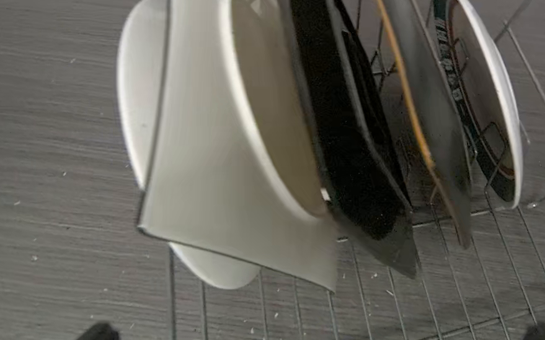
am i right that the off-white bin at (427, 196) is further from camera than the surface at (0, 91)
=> not in frame
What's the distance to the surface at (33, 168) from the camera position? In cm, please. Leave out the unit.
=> 42.4
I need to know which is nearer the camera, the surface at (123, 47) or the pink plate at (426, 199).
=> no pink plate in view
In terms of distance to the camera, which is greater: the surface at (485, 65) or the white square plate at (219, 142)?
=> surface at (485, 65)
